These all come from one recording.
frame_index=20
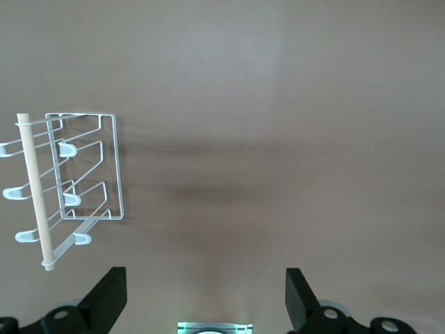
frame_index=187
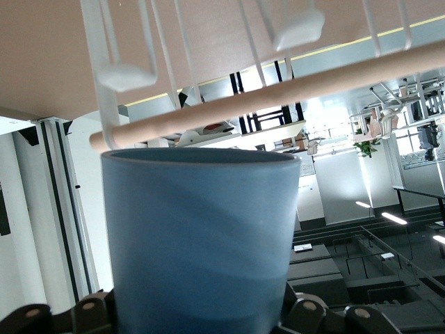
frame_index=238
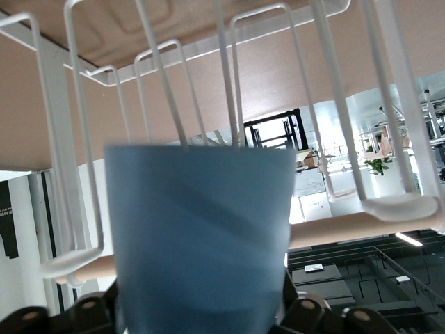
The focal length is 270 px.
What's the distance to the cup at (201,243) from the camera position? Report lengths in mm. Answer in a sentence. Looking through the camera, the cup at (201,243) is about 95 mm away.
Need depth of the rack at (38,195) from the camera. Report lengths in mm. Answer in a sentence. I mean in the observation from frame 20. Measured from the camera, the rack at (38,195) is 403 mm away.
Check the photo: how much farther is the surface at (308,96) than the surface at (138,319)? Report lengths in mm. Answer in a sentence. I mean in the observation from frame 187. Behind the surface at (138,319), at a greater camera distance, sits the surface at (308,96), by 62 mm.
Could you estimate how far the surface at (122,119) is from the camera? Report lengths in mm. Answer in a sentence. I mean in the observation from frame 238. The surface at (122,119) lies at roughly 382 mm from the camera.
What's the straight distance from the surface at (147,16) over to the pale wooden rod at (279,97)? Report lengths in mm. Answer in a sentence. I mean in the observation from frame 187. The real-world distance between the surface at (147,16) and the pale wooden rod at (279,97) is approximately 232 mm.
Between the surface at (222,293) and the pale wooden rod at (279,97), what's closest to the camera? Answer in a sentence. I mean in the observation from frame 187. In the depth comparison of the surface at (222,293) and the pale wooden rod at (279,97), the closer one is the surface at (222,293).
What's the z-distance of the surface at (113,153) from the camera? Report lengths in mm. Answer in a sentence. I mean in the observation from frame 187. The scene depth at the surface at (113,153) is 102 mm.
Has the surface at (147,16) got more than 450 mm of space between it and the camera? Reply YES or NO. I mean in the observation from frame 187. NO
